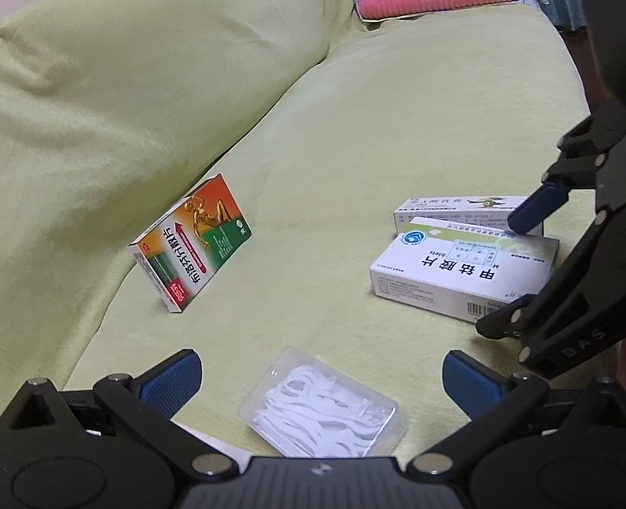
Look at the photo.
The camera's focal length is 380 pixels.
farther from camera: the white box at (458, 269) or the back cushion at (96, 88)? The back cushion
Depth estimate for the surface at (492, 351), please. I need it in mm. 176 mm
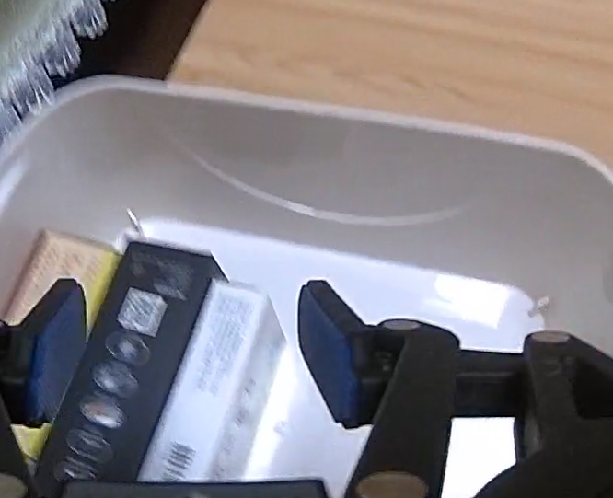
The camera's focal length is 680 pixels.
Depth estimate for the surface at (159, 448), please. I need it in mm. 262 mm
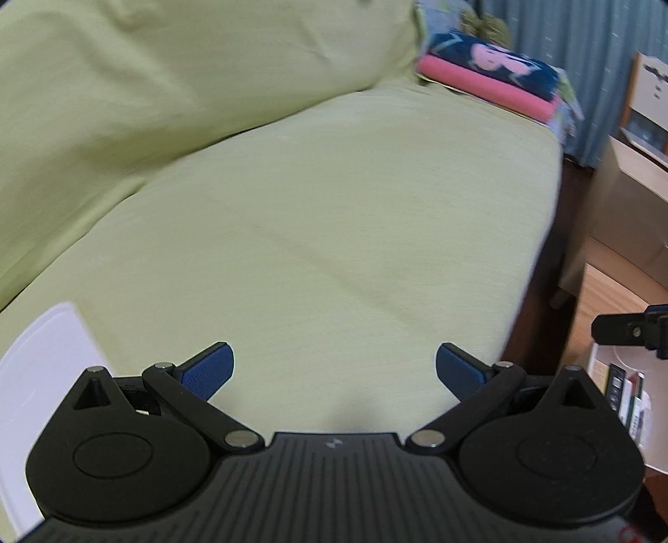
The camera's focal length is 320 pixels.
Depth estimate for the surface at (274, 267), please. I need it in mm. 349 mm
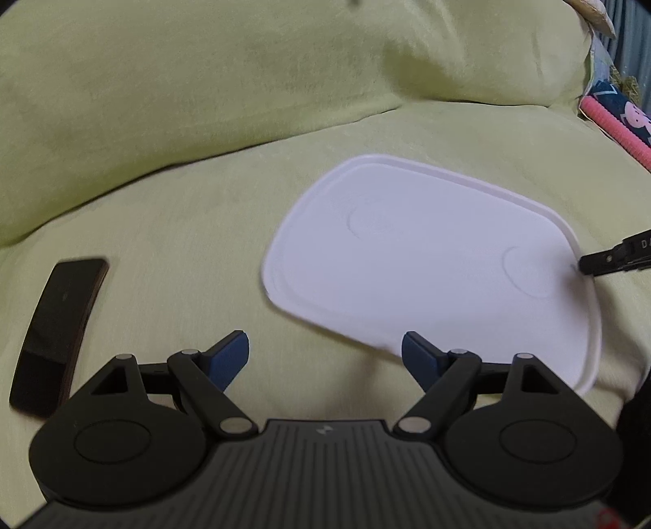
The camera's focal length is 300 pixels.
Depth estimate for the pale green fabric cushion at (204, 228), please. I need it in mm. 252 mm
